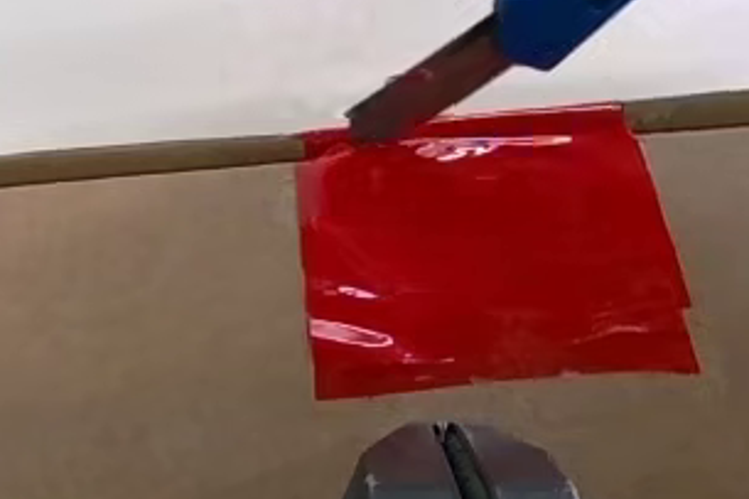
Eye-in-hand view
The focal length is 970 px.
How wide should I open the fingers to get around the red tape?
About 49 millimetres, judging by the image.
What is the distance between the camera and the red tape?
Roughly 127 millimetres from the viewpoint.
